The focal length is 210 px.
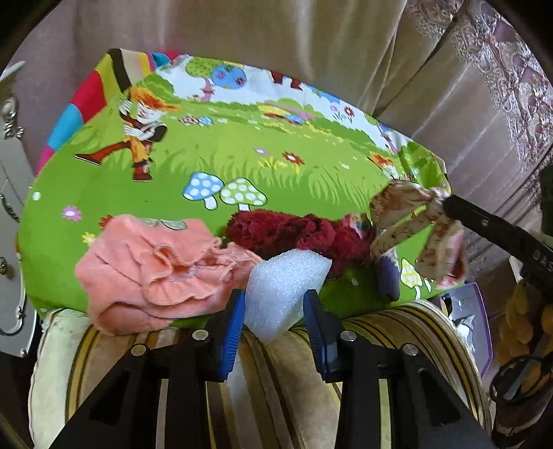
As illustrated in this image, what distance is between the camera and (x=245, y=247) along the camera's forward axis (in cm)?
17.1

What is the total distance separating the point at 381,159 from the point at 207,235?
0.562 metres

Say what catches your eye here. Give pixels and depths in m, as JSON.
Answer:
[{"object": "green sheet", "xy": [242, 166], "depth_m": 0.291}, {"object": "pink cloth", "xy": [152, 269], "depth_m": 0.112}, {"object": "foam block", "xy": [285, 290], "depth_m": 0.109}]

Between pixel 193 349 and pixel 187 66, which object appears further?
pixel 187 66

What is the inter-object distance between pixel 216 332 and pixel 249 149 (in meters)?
0.304

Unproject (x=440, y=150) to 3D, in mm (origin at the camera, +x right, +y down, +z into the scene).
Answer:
(656, -348, 588)

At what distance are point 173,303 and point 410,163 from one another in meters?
0.716

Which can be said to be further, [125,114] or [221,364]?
[125,114]

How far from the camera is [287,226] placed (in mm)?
167

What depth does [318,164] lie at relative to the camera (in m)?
0.368

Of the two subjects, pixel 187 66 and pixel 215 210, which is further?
pixel 187 66

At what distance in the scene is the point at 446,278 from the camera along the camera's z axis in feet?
0.429

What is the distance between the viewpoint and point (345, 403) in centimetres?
4.7

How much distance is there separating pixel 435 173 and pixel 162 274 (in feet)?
2.279

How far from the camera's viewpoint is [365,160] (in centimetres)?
47.4

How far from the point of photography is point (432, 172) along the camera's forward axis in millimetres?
487

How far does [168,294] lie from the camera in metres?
0.118

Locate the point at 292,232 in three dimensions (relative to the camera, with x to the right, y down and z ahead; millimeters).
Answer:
(15, -5, 164)
